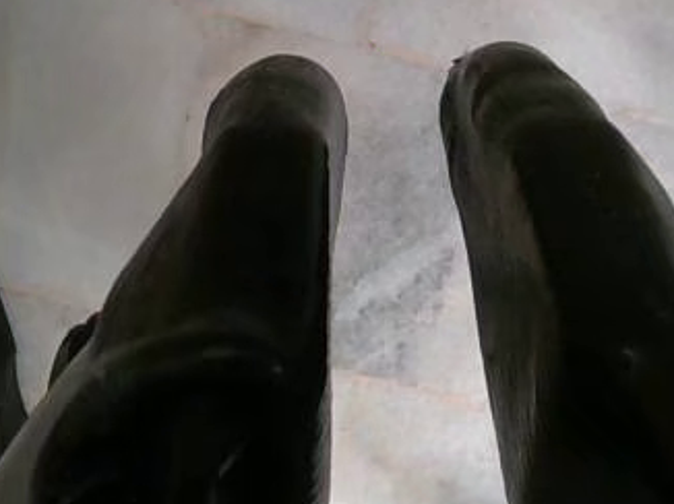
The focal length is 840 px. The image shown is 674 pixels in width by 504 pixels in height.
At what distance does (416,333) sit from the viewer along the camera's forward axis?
2.221ft

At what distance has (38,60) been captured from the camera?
0.648 meters

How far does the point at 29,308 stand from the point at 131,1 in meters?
0.260

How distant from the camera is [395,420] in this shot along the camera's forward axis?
691 millimetres

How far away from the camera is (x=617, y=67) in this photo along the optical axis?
635 mm

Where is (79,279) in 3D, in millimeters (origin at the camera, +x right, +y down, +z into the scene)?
(-206, 21, 679)

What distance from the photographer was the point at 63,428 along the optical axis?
92 mm

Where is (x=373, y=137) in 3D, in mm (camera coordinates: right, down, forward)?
(29, -91, 651)

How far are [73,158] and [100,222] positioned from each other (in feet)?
0.180

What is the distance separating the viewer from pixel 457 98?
0.367 ft

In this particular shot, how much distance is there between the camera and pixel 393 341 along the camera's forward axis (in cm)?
67.9

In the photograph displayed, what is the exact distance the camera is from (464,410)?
2.251 feet

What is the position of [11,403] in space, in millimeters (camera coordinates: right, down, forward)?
(-255, 118, 678)

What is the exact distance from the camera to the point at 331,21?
0.636 metres
